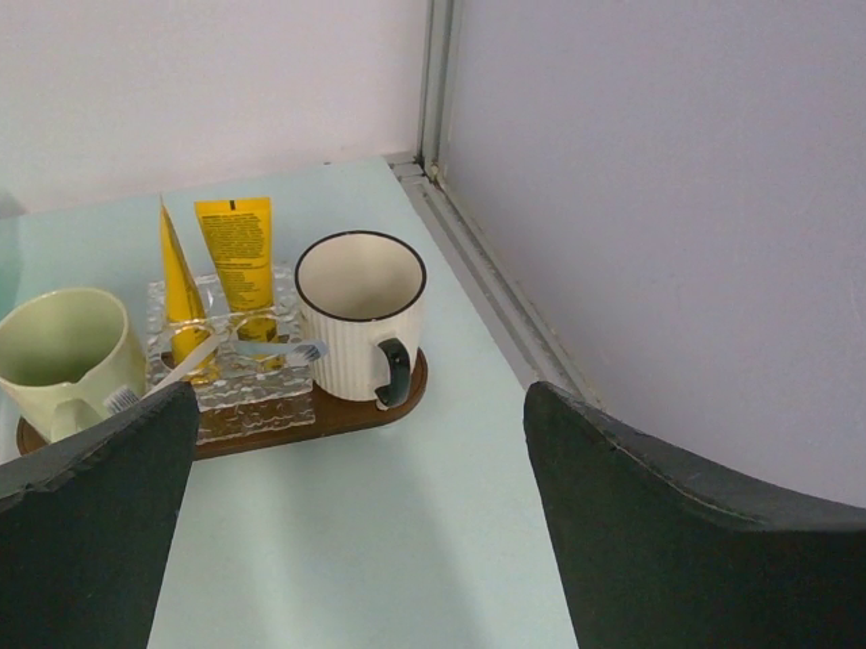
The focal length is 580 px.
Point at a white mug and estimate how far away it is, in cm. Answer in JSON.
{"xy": [361, 273], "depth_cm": 43.2}
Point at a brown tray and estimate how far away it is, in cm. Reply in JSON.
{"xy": [341, 415], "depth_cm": 43.4}
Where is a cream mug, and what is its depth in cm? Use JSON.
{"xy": [62, 350], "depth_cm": 40.8}
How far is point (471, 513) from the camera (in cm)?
39.9
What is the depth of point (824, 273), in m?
0.306
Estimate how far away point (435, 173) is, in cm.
73.9
